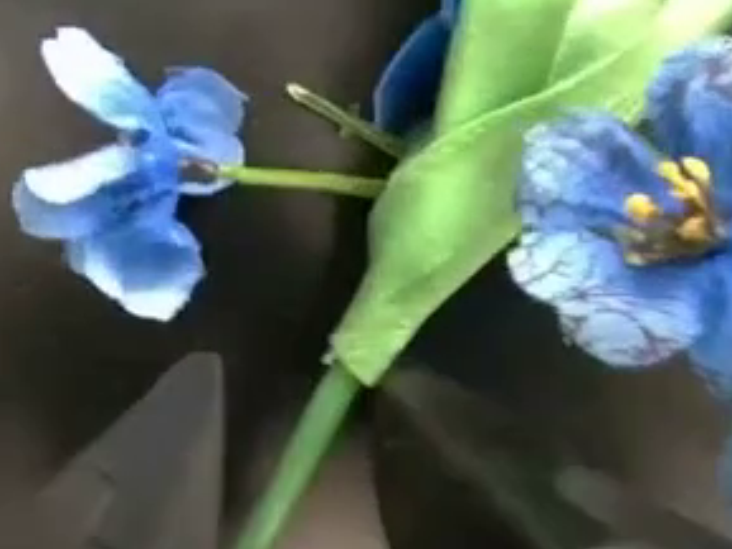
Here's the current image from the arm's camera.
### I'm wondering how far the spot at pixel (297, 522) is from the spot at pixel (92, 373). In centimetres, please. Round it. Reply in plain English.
That's roughly 3 cm.

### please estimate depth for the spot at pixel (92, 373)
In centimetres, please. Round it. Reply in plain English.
The camera is 10 cm from the spot at pixel (92, 373).

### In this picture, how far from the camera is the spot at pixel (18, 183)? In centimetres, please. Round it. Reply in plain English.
I'd estimate 10 cm.

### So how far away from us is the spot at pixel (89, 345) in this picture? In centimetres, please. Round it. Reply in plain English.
About 10 cm from the camera.

